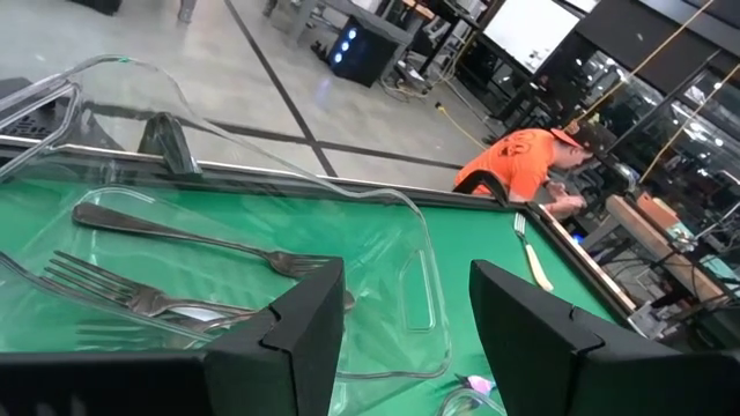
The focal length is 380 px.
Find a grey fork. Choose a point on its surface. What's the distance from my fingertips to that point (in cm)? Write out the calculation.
Where the fingertips would meet: pixel (408, 277), depth ≈ 11.0 cm
Grey fork: pixel (134, 295), depth ≈ 24.0 cm
Forward = object depth − fingertip depth = 24.0 − 11.0 = 13.0 cm
Right of the fingertips ≈ -16.5 cm
Down from the fingertips ≈ 3.5 cm
Straight-line distance = √(forward² + right² + down²) = √(13.0² + (-16.5)² + 3.5²) = 21.3 cm
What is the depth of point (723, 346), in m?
0.585
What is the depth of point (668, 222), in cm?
190.8
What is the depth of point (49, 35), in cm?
167.0
